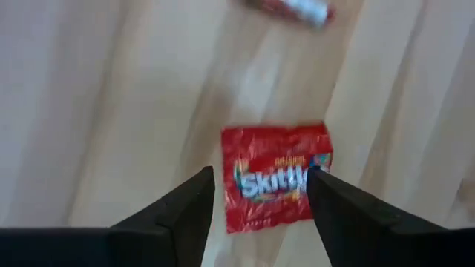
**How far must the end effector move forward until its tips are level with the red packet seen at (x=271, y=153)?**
~43 mm.

